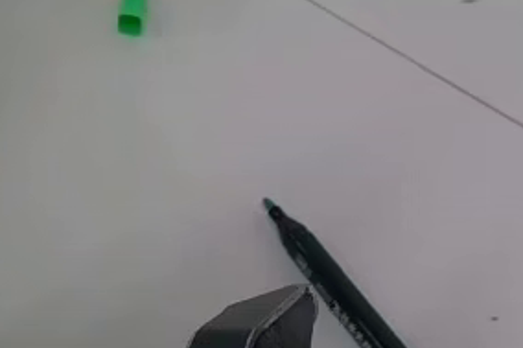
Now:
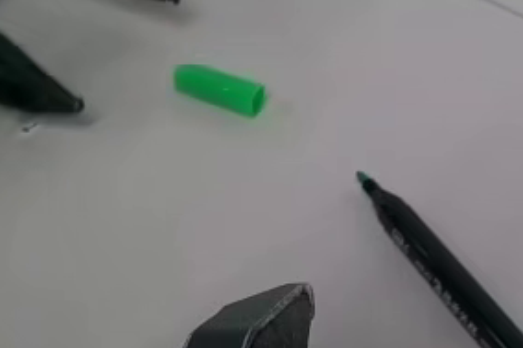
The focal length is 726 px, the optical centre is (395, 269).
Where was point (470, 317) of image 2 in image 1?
[365, 337]
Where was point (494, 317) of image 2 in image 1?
[385, 337]
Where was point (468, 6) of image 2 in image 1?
[360, 44]
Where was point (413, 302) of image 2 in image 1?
hidden
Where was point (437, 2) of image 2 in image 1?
[332, 37]
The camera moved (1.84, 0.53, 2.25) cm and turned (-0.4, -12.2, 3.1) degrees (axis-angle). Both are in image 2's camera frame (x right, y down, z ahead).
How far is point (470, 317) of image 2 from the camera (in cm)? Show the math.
In image 1: (365, 337)
Lens distortion: small
With the camera's turn undone = (365, 337) rotated by (0.4, 12.2, -3.1) degrees = (524, 330)
Disparity in x = 524 − 470 = 54 px
Pixels from centre = 524 − 395 = 129 px
Depth = (focal length × move right − pixels from centre × move ahead) / disparity = (726 × 1.84 − 129 × 2.25) / 54 = (1335.84 − 290.25) / 54 = 1045.59 / 54 = 19.4 cm
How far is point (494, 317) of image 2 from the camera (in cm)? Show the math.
In image 1: (385, 337)
Lens distortion: small
With the camera's turn undone = (385, 337) rotated by (0.4, 12.2, -3.1) degrees = (545, 329)
Disparity in x = 545 − 494 = 51 px
Pixels from centre = 545 − 395 = 150 px
Depth = (focal length × move right − pixels from centre × move ahead) / disparity = (726 × 1.84 − 150 × 2.25) / 51 = (1335.84 − 337.5) / 51 = 998.34 / 51 = 19.6 cm
